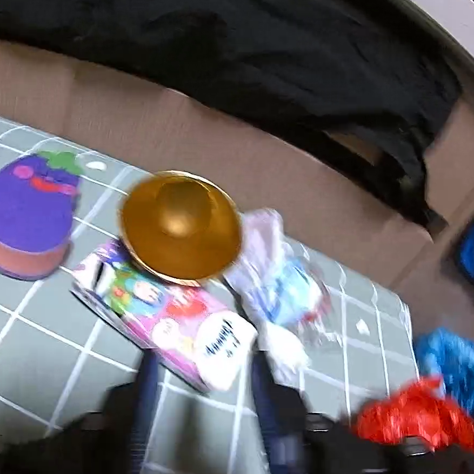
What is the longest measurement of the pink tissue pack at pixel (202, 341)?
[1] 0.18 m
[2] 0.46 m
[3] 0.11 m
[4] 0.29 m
[3]

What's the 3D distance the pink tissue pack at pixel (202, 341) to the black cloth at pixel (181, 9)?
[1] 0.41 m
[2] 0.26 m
[2]

